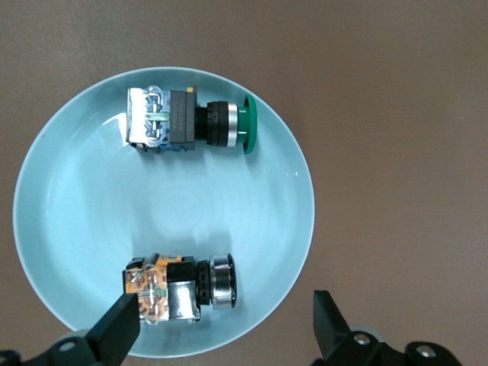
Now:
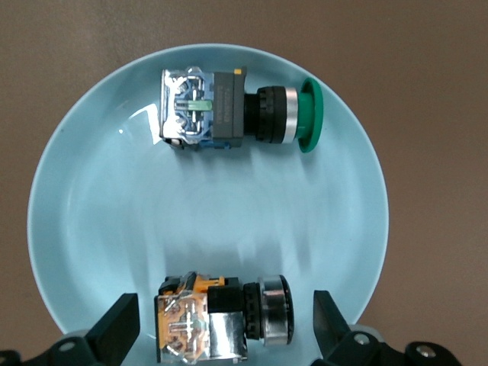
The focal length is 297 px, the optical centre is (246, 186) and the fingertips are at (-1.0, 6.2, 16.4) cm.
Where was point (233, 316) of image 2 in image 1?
[188, 285]
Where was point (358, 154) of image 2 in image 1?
[291, 155]
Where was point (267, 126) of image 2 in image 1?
[213, 133]
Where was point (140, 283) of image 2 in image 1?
[111, 263]
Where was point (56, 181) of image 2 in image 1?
[37, 178]
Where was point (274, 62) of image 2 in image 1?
[220, 81]
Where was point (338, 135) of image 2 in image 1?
[275, 139]
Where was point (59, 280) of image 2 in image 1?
[41, 263]
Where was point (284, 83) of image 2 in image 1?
[229, 98]
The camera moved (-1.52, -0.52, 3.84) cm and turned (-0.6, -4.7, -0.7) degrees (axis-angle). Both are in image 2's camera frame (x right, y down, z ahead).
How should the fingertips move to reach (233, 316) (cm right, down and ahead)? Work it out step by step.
Match in image 1: (188, 285)
Lens distortion: small
Without the rotation = (188, 285) rotated by (0.6, 4.7, 0.7) degrees = (212, 280)
Disparity in y = 280 − 316 = -36 px
Pixels from centre = 280 − 186 = 94 px
Depth = (focal length × move down − pixels from centre × move ahead) ÷ disparity = (297 × (-0.52) − 94 × 3.84) ÷ (-36) = (-154.44 − 360.96) ÷ (-36) = -515.4 ÷ (-36) = 14.3 cm
Right of the camera = (x − centre x) × depth ÷ focal length = (233 − 246) × 14.3 ÷ 297 = -0.6 cm
Down from the camera = (y − centre y) × depth ÷ focal length = (316 − 186) × 14.3 ÷ 297 = 6.3 cm
Offset = (right, down, depth) − fingertips = (-0.6, 6.3, 14.3) − (-1.0, 6.2, 16.4) = (0.4, 0.1, -2.1) cm
Between the fingers? yes
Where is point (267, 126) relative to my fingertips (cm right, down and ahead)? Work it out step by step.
Match in image 1: (213, 133)
Lens distortion: small
Without the rotation = (213, 133) rotated by (0.6, 4.7, 0.7) degrees = (238, 130)
Disparity in x = 238 − 267 = -29 px
Pixels from centre = 238 − 246 = -8 px
Depth = (focal length × move right − pixels from centre × move ahead) ÷ disparity = (297 × (-1.52) − (-8) × 3.84) ÷ (-29) = (-451.44 − (-30.72)) ÷ (-29) = -420.72 ÷ (-29) = 14.5 cm
Right of the camera = (x − centre x) × depth ÷ focal length = (267 − 246) × 14.5 ÷ 297 = 1.0 cm
Down from the camera = (y − centre y) × depth ÷ focal length = (126 − 186) × 14.5 ÷ 297 = -2.9 cm
Offset = (right, down, depth) − fingertips = (1.0, -2.9, 14.5) − (-1.0, 6.2, 16.4) = (2.0, -9.1, -1.9) cm
Between the fingers? no
